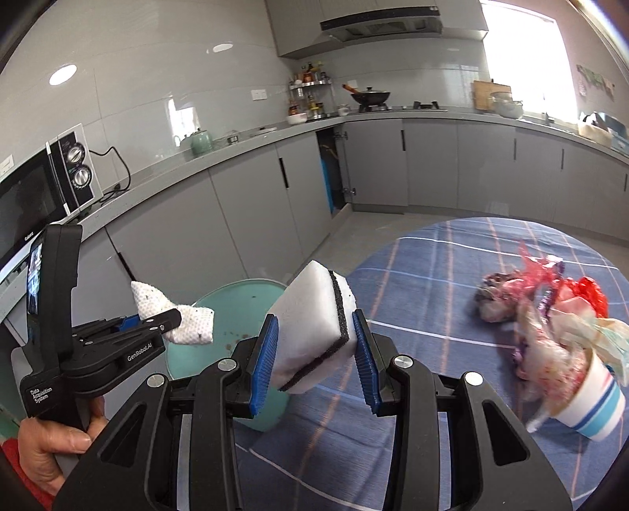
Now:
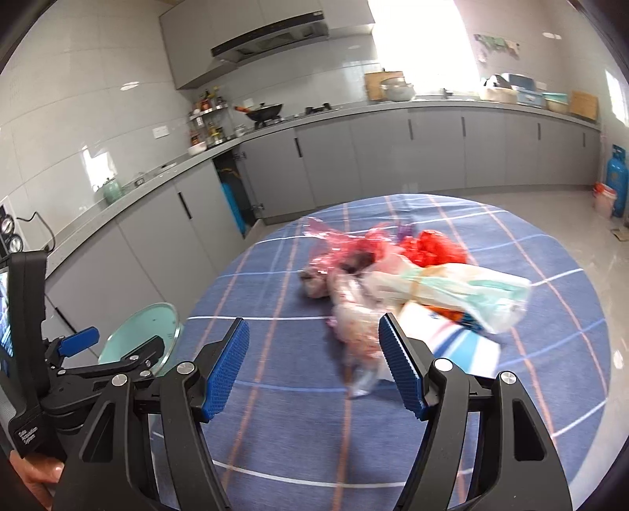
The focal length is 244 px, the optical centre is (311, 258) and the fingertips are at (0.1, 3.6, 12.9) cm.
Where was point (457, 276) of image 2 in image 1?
[620, 332]
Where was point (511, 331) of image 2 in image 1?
out of view
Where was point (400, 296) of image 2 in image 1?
[584, 342]
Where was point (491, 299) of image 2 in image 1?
out of view
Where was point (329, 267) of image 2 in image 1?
[519, 294]
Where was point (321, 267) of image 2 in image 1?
[508, 291]
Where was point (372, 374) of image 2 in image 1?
[550, 414]
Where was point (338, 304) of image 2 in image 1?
[534, 339]
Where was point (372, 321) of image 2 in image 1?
[570, 363]
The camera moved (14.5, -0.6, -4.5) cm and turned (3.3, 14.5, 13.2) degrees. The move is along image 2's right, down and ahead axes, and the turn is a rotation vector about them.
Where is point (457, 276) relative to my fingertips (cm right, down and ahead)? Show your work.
Same point in image 1: (620, 332)
Lens distortion: too large to triangulate
Depth ≈ 16.8 cm
Right of the camera ≈ 11.7 cm
Down from the camera ≈ 1.5 cm
From the fingertips = (right, down, depth) - fingertips = (11.7, 1.5, 16.8) - (0.1, 3.6, 12.9) = (11.6, -2.1, 3.9) cm
Is that point where the fingertips would close? no
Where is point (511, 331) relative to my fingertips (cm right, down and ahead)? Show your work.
Same point in image 1: out of view, so can't triangulate
Depth ≈ 17.8 cm
Right of the camera ≈ 20.6 cm
Down from the camera ≈ 7.5 cm
From the fingertips = (right, down, depth) - fingertips = (20.6, 7.5, 17.8) - (0.1, 3.6, 12.9) = (20.5, 3.9, 4.9) cm
Is that point where the fingertips would close? no
